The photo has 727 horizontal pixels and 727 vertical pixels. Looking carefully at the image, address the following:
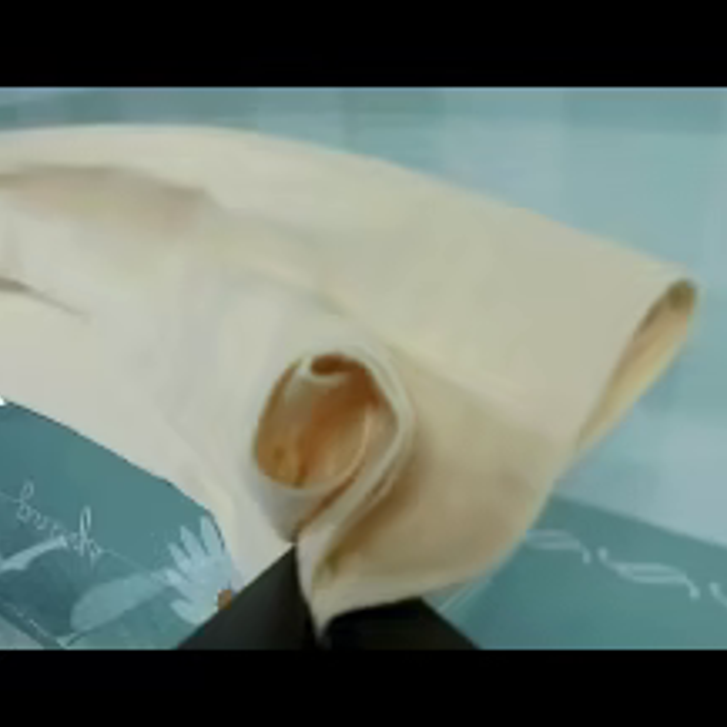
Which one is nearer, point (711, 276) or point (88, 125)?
point (711, 276)

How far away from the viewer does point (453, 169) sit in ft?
0.81

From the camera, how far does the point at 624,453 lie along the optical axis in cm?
24.8

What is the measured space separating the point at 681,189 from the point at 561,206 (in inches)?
1.33

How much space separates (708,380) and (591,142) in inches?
2.93

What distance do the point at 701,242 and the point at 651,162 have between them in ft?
0.08

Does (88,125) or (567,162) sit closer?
(567,162)

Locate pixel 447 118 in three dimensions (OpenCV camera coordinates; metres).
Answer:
(0.025, -0.075, 0.243)

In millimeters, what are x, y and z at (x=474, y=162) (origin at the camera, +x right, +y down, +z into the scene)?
(33, -61, 241)

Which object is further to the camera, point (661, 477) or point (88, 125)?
point (88, 125)

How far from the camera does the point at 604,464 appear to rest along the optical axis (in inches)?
9.98

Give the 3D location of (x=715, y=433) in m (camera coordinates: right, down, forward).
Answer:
(0.102, 0.021, 0.229)

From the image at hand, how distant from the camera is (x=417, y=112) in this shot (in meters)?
0.25

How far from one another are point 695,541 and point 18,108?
1.139 ft

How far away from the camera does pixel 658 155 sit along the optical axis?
209 millimetres

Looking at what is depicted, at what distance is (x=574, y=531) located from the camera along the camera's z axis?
0.27m

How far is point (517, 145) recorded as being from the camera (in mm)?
231

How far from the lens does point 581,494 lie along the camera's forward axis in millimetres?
262

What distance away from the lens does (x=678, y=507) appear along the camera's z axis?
0.800ft

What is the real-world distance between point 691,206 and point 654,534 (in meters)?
0.10

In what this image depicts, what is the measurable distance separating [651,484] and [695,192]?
0.09 metres
